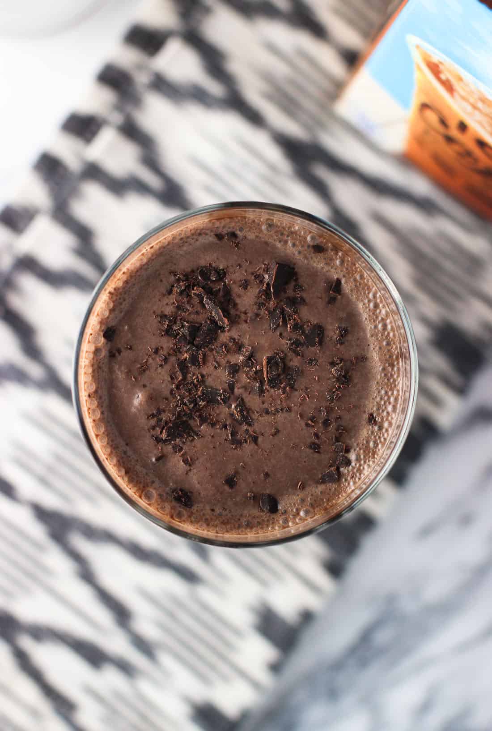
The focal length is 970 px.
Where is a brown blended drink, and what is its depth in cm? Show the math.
Location: (243, 373)
Edges: (121, 493), (369, 258)
Size in pixels = √((369 − 121)² + (493 − 258)²) = 342 px
Actual size ≈ 7.7 cm
Distance from the camera = focal length × actual size / size in pixels = 970 × 7.7 / 342 = 21.8 cm
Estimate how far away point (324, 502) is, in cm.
22.1
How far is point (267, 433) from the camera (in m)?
0.217
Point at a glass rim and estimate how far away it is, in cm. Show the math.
Location: (398, 309)
Edges: (171, 532), (334, 224)
Size in pixels = √((334 − 171)² + (532 − 224)²) = 348 px
Actual size ≈ 7.7 cm
Distance from the camera = focal length × actual size / size in pixels = 970 × 7.7 / 348 = 21.5 cm
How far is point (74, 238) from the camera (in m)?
0.247
